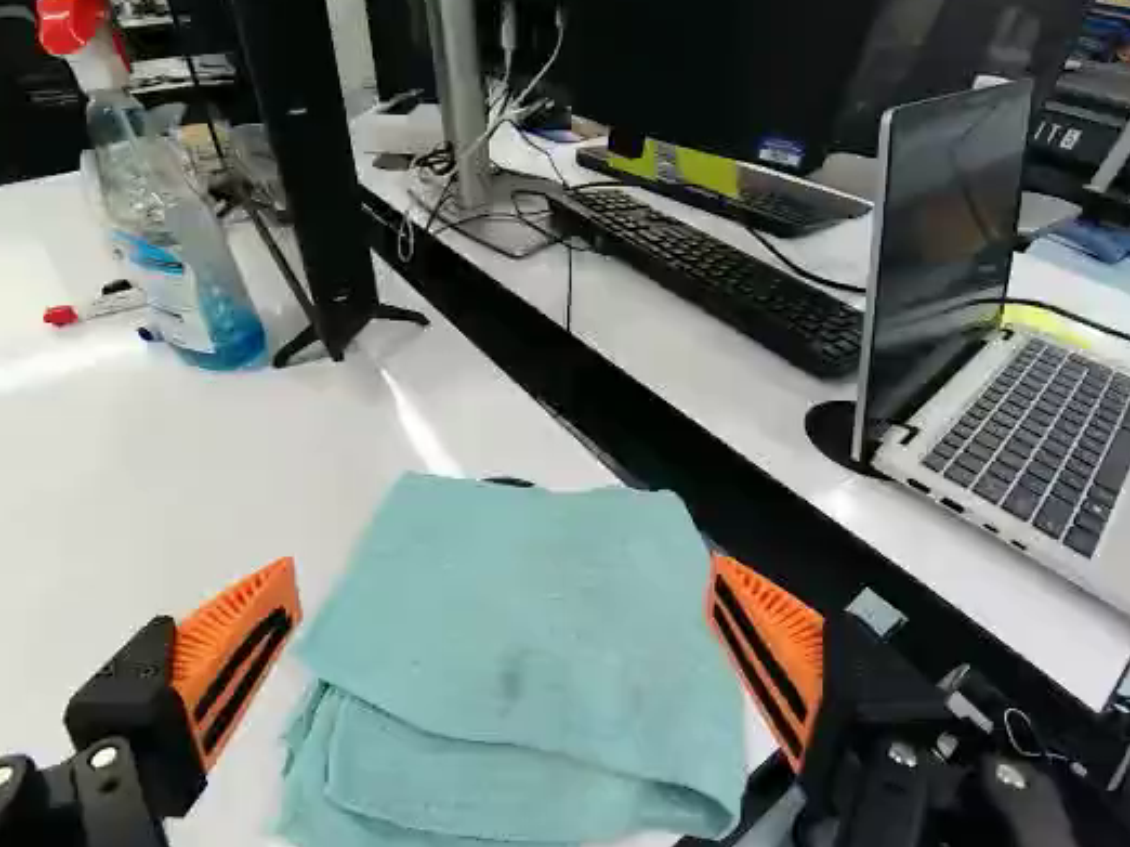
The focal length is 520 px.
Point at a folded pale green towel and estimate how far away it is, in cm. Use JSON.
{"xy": [511, 674], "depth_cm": 24.8}
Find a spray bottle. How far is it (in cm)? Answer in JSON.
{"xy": [167, 219], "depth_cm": 40.2}
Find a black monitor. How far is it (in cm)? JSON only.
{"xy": [301, 133], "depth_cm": 31.8}
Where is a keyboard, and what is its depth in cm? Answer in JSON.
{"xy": [715, 276], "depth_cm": 53.2}
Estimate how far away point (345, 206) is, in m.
0.373
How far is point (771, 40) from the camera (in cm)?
40.8
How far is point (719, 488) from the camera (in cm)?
41.4
